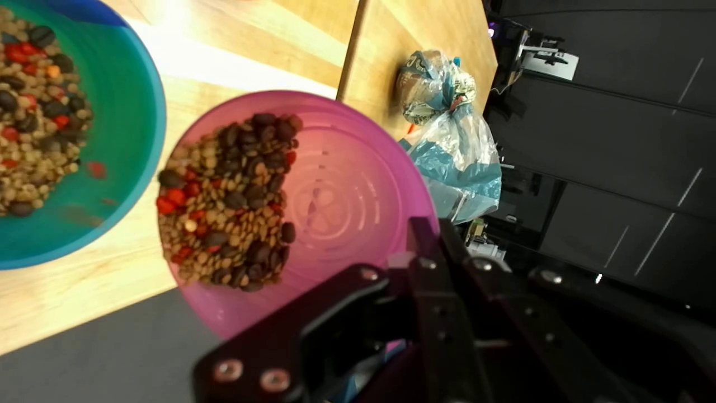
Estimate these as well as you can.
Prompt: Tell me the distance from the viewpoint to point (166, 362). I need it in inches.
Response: Point (166, 362) sits about 14.3 inches away.

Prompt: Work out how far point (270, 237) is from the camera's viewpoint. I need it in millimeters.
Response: It's 184 millimeters away.

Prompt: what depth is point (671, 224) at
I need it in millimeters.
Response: The depth is 4647 millimeters.

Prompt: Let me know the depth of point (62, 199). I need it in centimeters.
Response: It's 20.7 centimeters away.

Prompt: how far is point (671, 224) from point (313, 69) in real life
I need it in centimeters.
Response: Roughly 554.6 centimeters in a straight line.

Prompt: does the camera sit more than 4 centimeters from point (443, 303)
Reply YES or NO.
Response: YES

